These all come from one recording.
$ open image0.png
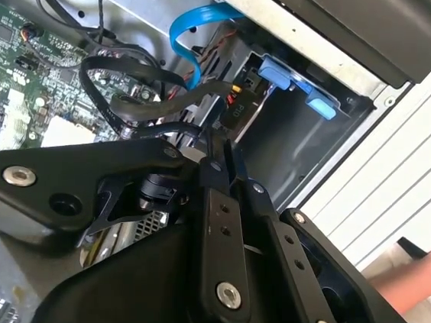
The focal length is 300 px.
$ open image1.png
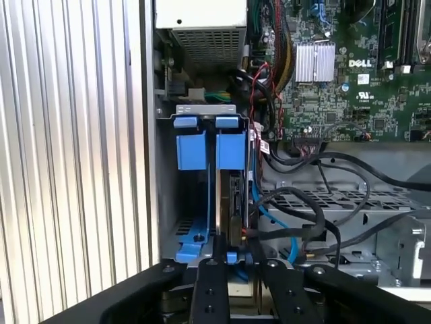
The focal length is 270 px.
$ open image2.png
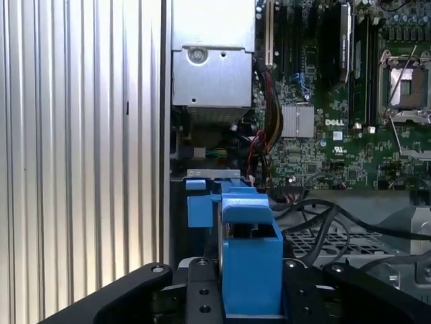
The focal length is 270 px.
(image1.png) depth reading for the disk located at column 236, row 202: 21cm
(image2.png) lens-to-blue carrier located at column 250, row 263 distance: 10cm
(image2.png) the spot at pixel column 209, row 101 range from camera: 21cm
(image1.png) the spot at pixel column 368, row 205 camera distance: 27cm
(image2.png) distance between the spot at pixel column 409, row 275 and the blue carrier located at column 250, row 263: 30cm
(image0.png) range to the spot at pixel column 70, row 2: 26cm
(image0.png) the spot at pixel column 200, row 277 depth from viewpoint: 7cm
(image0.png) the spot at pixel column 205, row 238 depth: 8cm
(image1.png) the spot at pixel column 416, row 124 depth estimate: 32cm
